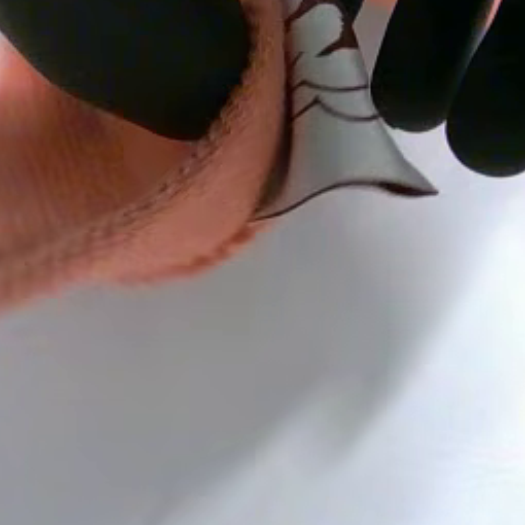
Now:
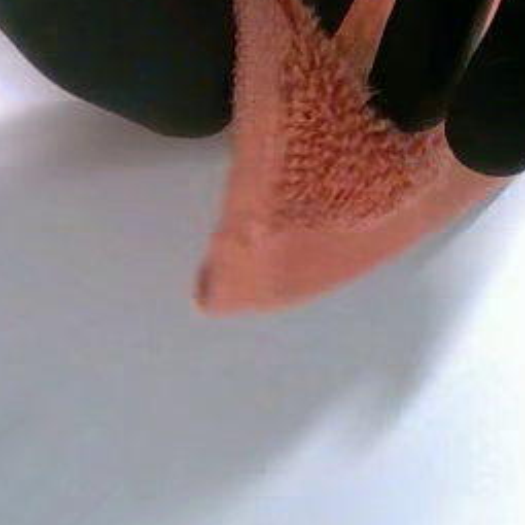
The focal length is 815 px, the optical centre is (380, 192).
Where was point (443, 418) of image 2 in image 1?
[506, 476]
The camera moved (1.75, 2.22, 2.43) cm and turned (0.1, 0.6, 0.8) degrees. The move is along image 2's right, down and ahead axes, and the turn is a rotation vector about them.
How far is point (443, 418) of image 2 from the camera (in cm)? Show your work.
Match in image 1: (506, 476)
Lens distortion: small
With the camera's turn undone = (506, 476) rotated by (-0.1, -0.6, -0.8) degrees = (501, 475)
Shift in x = 501 − 443 = 58 px
Pixels from centre = 501 − 380 = 121 px
Depth = (focal length × move right − pixels from centre × move ahead) / shift = (815 × 1.75 − 121 × 2.43) / 58 = (1426.25 − 294.03) / 58 = 1132.22 / 58 = 19.5 cm
